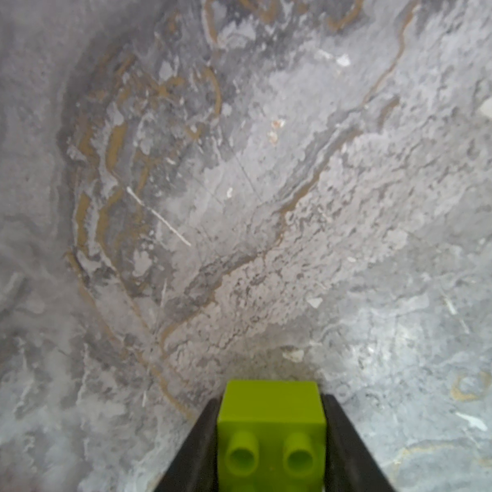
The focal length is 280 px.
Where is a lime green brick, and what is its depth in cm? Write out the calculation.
Location: (272, 415)
Opposite edges: (217, 436), (324, 436)
Size in the image = 324 - 217 = 107 px
True size ≈ 3.0 cm
Distance = focal length · true size / size in the image = 280 · 3.0 / 107 = 7.9 cm
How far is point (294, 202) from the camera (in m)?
0.087
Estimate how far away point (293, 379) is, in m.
0.096
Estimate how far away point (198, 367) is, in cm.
9.6
